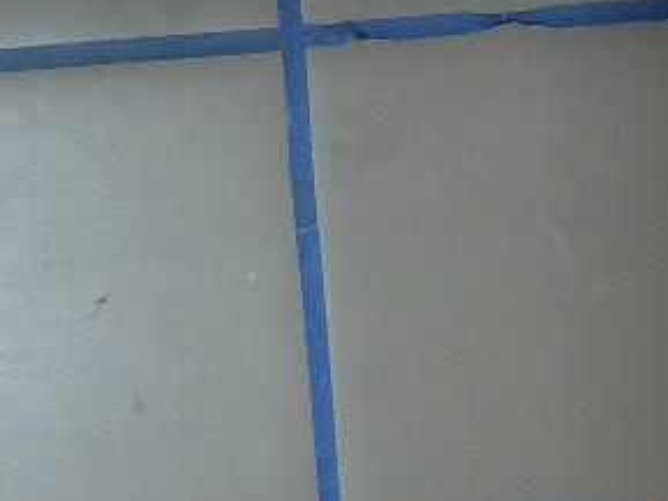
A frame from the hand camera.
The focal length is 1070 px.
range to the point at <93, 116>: 46.5cm.
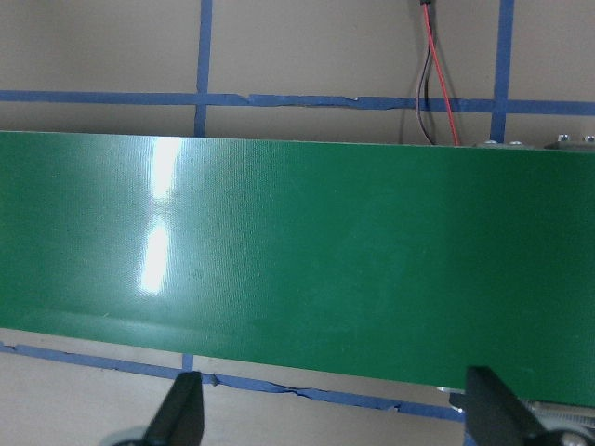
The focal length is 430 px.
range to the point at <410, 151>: 26.6cm.
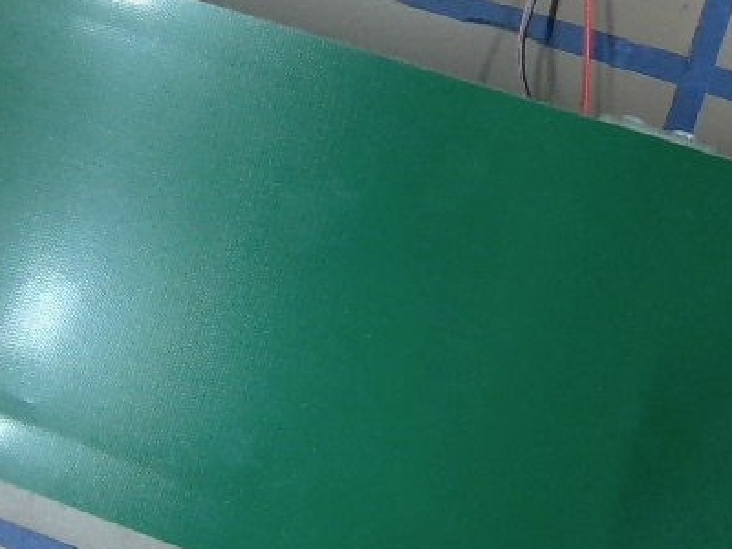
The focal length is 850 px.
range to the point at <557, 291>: 22.7cm.
